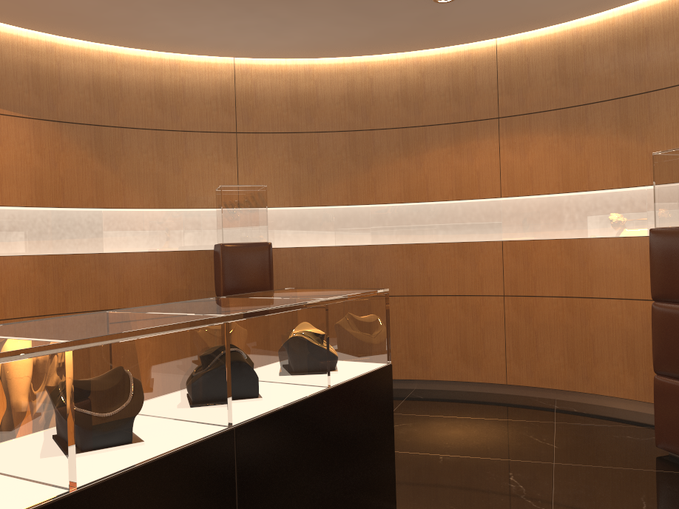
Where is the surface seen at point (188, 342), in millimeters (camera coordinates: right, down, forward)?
(-462, 270, 2004)

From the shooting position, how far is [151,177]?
6.16 metres

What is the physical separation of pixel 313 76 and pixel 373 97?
2.10 ft

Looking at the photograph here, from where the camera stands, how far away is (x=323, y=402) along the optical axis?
2682 mm

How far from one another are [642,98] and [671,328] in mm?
2052

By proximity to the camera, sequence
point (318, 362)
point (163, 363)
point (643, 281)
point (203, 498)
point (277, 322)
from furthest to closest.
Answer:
point (643, 281) > point (318, 362) > point (277, 322) > point (203, 498) > point (163, 363)

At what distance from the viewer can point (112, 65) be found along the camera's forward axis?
597 cm

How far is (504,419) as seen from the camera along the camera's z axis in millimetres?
5342

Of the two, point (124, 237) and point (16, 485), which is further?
point (124, 237)

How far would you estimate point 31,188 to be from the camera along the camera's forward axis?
18.0ft

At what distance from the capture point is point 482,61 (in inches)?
244

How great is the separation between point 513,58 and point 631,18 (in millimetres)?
1053

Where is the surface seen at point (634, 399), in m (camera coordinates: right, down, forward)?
(2.43, 1.19, 5.41)

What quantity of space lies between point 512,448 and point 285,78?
408 cm

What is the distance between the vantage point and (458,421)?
531 cm

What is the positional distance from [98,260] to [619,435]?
4.52 m

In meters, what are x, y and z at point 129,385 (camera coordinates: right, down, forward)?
(-0.57, 0.36, 1.80)

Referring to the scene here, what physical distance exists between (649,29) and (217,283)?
13.5ft

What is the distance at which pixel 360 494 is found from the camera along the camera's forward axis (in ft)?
9.66

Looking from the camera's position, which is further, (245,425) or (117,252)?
(117,252)

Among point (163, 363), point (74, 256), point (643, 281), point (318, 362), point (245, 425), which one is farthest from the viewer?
point (74, 256)

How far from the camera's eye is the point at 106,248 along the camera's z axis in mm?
5930

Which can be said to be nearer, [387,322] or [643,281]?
[387,322]
